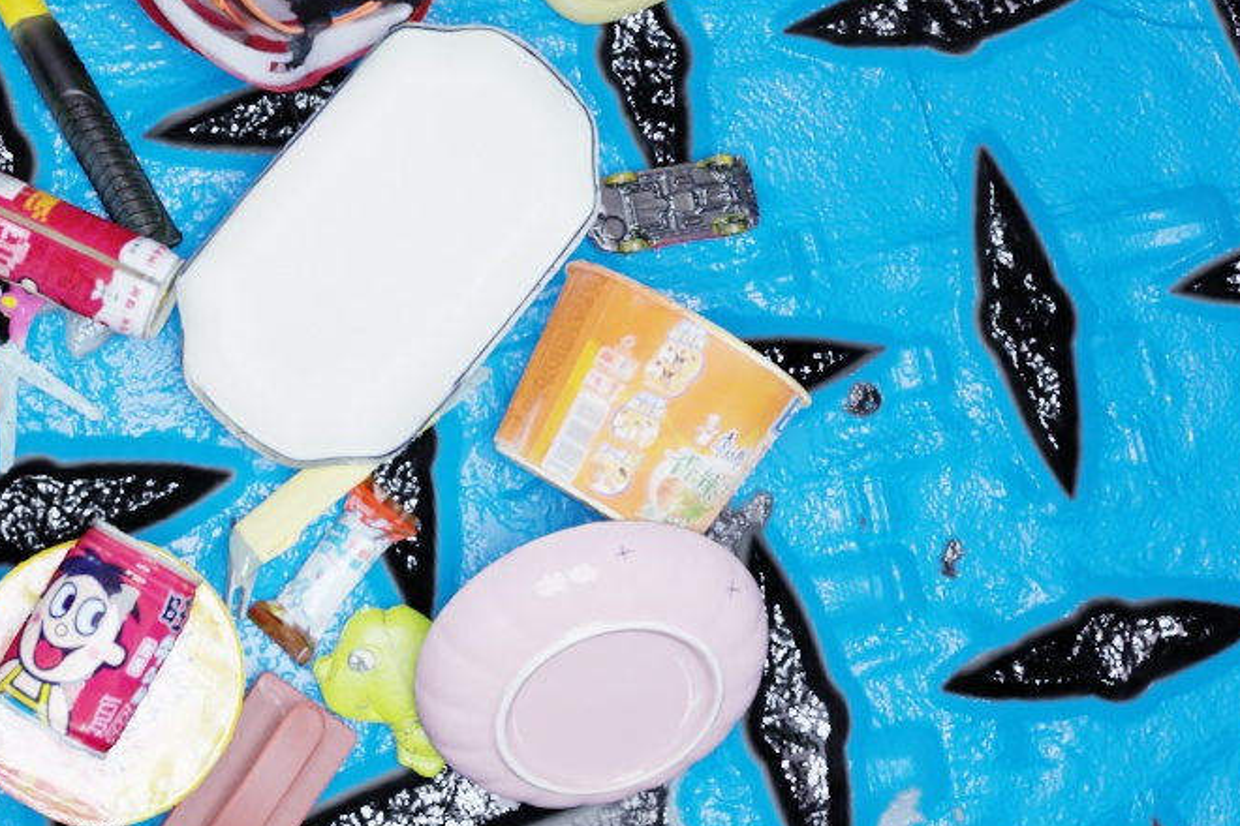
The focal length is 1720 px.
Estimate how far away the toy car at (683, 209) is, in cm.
101.3
